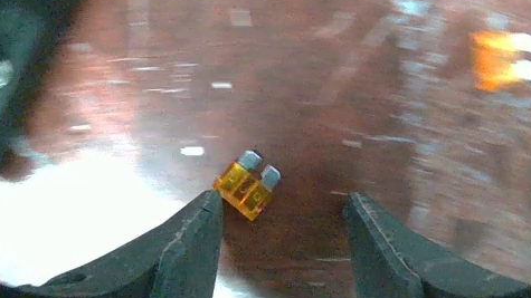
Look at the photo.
Sideways distance, fingertips to the loose amber fuse, in meters?
=> 0.008 meters left
